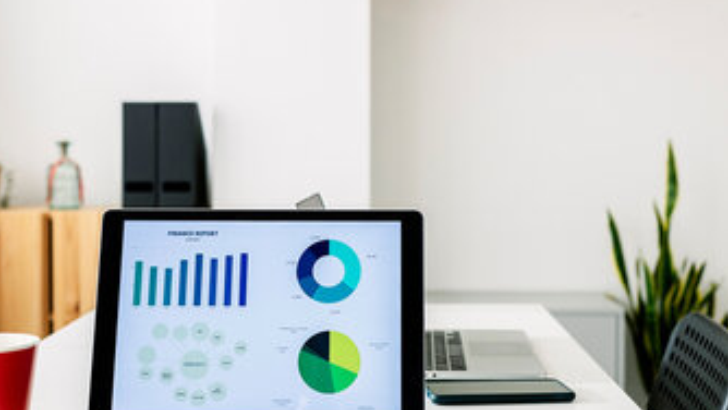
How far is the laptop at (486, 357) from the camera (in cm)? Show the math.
Endpoints: (424, 354), (537, 354)
Physical span ≈ 18.6 cm
Span in the image = 537 - 424 = 113 px
Focal length ≈ 1170 px
Distance = focal length * physical span / span in the image = 1170 * 18.6 / 113 = 192.6 cm
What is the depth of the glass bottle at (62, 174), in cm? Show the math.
Endpoints: (65, 140), (65, 209)
Physical span ≈ 23.8 cm
Span in the image = 209 - 140 = 69 px
Distance = focal length * physical span / span in the image = 1170 * 23.8 / 69 = 403.6 cm
